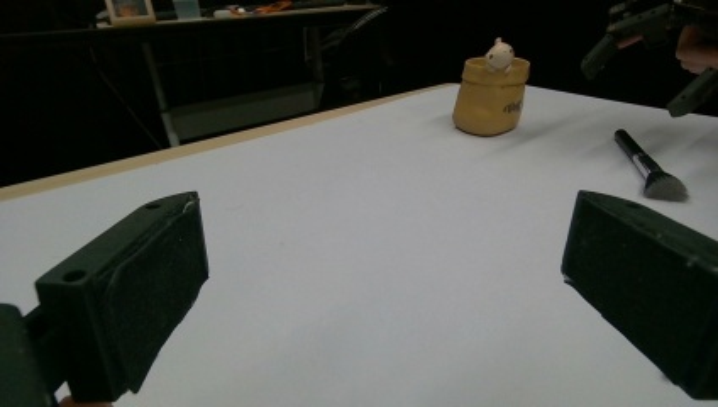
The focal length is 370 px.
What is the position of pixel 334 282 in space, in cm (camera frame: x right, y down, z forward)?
(-1.6, 5.0, 23.5)

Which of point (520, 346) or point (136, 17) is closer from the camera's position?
point (520, 346)

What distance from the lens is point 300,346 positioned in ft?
0.631

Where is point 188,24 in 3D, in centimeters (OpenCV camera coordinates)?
(-47.4, -49.9, 101.6)

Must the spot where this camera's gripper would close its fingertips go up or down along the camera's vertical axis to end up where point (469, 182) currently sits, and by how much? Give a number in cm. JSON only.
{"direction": "up", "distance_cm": 2.8}

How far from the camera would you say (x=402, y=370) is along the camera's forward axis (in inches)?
7.04

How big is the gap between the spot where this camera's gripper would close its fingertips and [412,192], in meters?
0.223

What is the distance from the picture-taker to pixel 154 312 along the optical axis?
7.2cm

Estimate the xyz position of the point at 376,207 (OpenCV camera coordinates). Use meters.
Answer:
(0.015, 0.003, 0.311)

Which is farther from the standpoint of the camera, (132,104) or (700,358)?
(132,104)

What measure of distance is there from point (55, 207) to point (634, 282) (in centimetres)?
41.6

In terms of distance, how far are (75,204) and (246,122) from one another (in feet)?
4.792

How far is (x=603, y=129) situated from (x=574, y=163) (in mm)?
127

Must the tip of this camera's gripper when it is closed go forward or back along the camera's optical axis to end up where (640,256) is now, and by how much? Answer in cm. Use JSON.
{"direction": "back", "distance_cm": 4.0}

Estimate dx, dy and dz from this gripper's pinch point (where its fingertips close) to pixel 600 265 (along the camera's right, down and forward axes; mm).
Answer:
(46, 7, -29)

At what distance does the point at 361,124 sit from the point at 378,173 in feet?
0.507

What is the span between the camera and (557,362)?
0.180 meters

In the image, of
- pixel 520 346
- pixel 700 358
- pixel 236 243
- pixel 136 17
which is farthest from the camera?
pixel 136 17

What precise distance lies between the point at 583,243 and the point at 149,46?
5.404 feet

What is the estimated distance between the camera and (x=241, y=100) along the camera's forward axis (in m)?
1.659

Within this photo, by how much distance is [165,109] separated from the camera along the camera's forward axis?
4.887 ft

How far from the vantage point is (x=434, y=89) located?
69.3cm

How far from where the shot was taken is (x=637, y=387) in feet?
0.548

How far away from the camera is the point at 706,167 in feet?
1.169

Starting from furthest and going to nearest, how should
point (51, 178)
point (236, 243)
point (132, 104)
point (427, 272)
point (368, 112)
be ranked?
point (132, 104)
point (368, 112)
point (51, 178)
point (236, 243)
point (427, 272)

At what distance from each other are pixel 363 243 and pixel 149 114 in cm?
173.8

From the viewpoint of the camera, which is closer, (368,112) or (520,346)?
(520,346)
